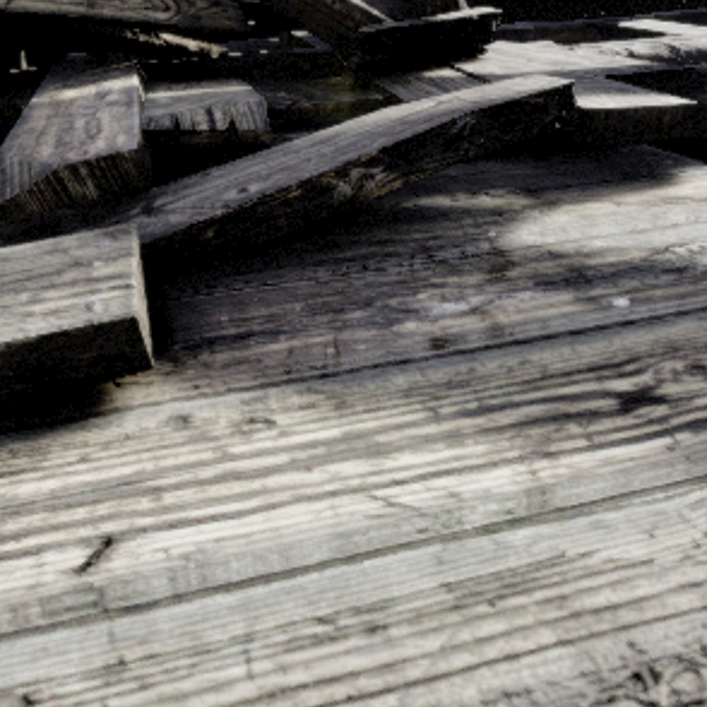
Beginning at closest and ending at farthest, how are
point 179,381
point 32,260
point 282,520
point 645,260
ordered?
point 282,520 < point 179,381 < point 32,260 < point 645,260

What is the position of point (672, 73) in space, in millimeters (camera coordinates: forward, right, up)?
(2656, 1176, 1029)

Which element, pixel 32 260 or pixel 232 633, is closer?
pixel 232 633

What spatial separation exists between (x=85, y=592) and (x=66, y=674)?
101mm

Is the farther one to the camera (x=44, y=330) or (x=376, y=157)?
(x=376, y=157)

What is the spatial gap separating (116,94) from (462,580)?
2.17m

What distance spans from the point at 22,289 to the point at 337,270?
0.63 m

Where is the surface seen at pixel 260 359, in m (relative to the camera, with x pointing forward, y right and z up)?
(1.31, -0.15, 0.00)

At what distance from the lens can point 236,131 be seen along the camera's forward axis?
2207 mm

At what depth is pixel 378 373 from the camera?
1.24 meters

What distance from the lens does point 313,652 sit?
78 centimetres

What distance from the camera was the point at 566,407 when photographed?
111 centimetres

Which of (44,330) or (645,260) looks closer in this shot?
(44,330)

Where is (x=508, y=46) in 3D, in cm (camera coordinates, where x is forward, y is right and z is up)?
(380, 82, 162)

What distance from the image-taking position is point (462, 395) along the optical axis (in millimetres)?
1162

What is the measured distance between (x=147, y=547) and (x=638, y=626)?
515 millimetres

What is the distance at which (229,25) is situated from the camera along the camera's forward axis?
9.80 ft

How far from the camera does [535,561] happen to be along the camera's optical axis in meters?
0.86

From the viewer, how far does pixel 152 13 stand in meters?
2.84

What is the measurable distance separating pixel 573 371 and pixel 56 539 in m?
0.74

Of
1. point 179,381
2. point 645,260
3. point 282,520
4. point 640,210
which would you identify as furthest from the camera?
point 640,210

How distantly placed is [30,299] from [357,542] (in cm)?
70

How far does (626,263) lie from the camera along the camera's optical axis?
5.18 feet
